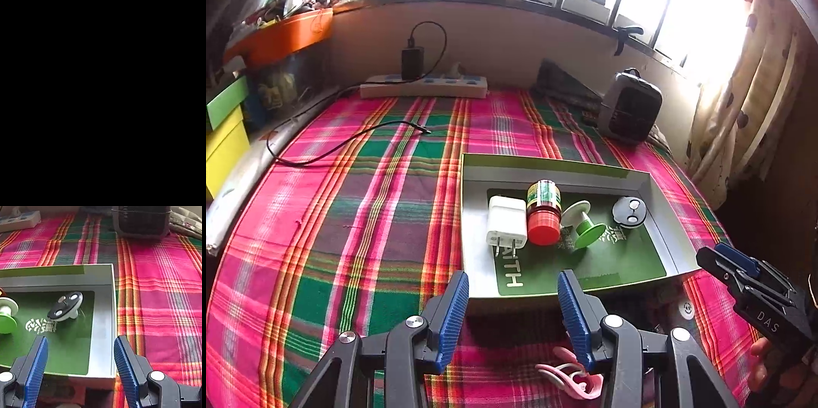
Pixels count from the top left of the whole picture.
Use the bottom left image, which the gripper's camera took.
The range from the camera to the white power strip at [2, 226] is 43.0 cm.
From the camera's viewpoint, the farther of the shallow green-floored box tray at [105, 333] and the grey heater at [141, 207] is the grey heater.
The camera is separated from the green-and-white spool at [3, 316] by 18.5 cm.
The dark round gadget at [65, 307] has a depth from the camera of 20.6 cm.
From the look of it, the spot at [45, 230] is 42.5 cm from the camera.
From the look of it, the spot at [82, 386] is 15.2 cm from the camera.
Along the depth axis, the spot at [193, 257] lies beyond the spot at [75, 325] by 10.6 cm.
